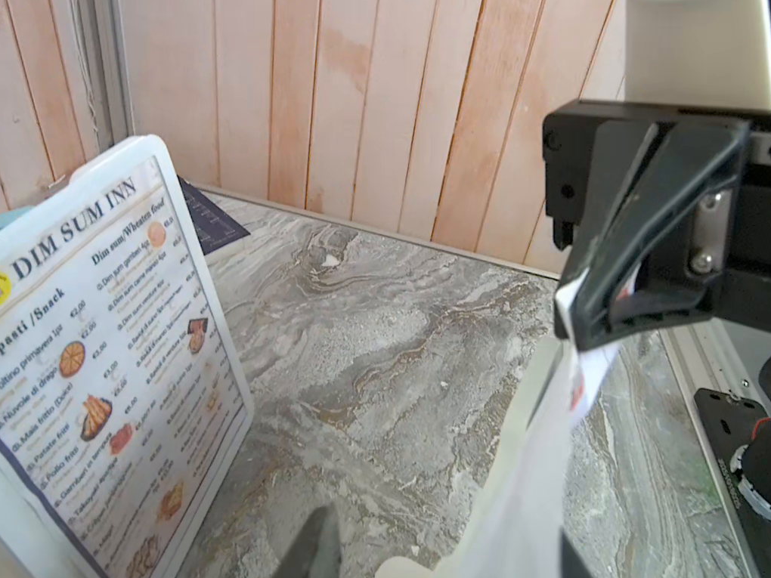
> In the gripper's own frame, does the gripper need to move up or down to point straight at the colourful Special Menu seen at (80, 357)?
Go down.
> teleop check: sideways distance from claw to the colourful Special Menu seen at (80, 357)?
Probably 16.1 centimetres to the left.
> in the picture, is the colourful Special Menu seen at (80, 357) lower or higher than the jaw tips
In the picture, the colourful Special Menu seen at (80, 357) appears higher than the jaw tips.
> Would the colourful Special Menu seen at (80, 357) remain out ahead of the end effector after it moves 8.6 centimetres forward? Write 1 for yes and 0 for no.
1
